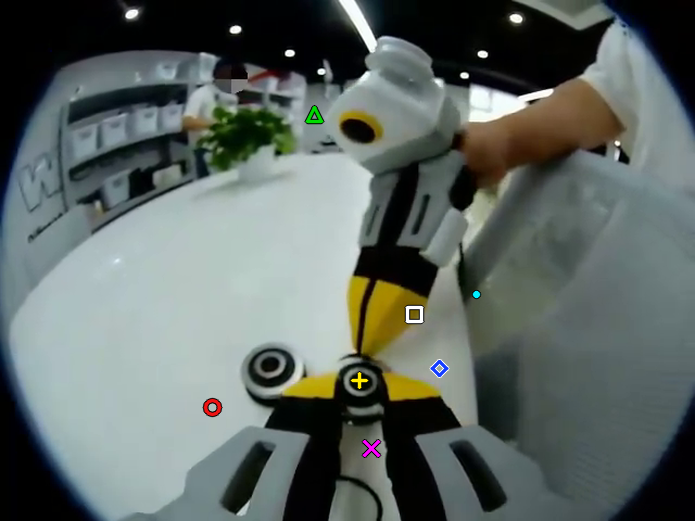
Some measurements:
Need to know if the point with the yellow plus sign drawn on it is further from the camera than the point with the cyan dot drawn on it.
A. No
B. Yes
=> A
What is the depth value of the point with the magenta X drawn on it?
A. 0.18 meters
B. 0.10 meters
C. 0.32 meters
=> B
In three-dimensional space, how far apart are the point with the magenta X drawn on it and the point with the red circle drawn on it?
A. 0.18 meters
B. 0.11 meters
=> B
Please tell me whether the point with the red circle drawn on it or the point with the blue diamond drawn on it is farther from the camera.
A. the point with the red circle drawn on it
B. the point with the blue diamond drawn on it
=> B
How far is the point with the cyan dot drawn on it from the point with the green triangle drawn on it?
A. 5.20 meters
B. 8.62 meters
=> A
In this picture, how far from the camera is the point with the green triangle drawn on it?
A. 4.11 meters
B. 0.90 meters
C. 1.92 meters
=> A
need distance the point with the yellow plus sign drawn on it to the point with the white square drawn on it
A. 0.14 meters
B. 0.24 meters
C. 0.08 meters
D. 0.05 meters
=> D
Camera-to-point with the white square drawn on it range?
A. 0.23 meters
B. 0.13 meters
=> B
